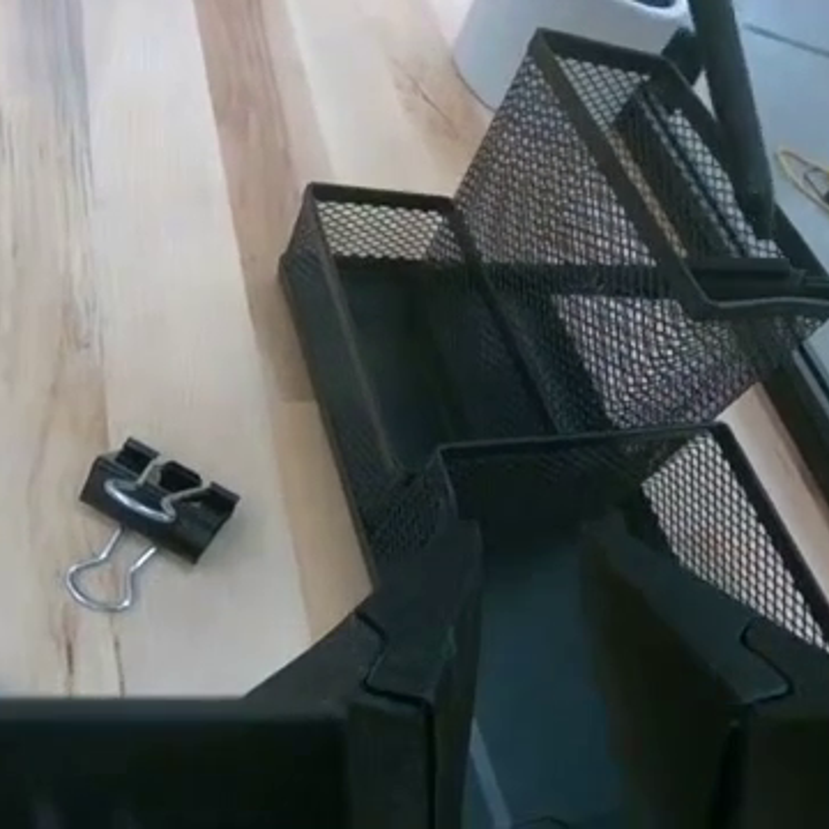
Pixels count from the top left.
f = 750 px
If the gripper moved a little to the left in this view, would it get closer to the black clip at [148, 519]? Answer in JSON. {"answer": "yes"}
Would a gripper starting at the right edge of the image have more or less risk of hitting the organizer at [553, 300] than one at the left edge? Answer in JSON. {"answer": "more"}
